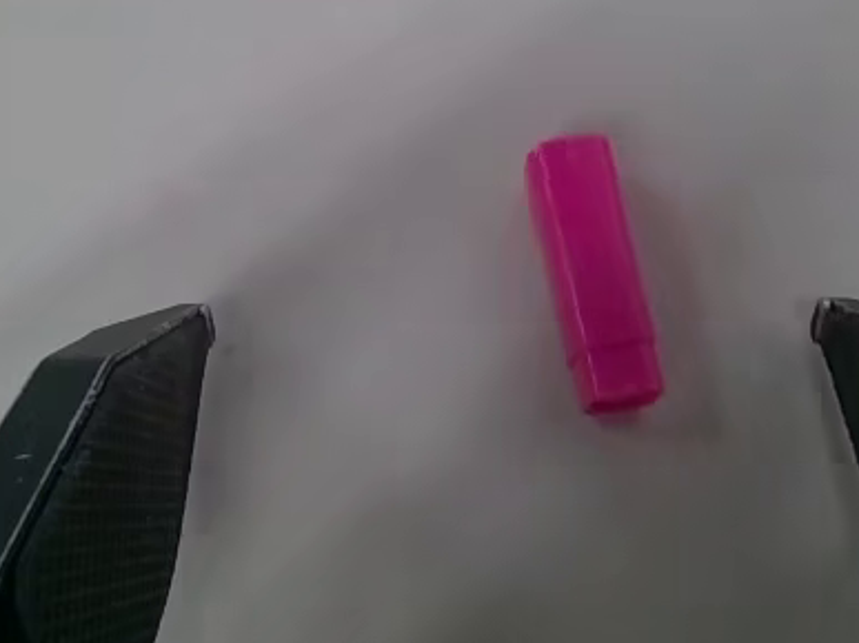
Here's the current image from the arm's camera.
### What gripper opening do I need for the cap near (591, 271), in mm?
10 millimeters

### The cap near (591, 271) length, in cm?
3.3 centimeters end to end.

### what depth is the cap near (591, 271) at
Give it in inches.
It's 3.9 inches away.

